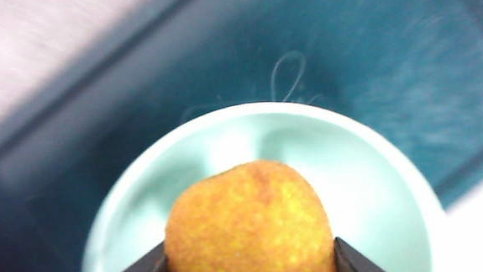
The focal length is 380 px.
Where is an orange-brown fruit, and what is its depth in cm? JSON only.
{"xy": [249, 250], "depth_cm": 10.4}
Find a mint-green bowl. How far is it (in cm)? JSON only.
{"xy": [382, 205], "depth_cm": 14.4}
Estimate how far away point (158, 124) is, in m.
0.182
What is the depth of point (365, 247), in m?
0.158
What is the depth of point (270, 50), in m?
0.180
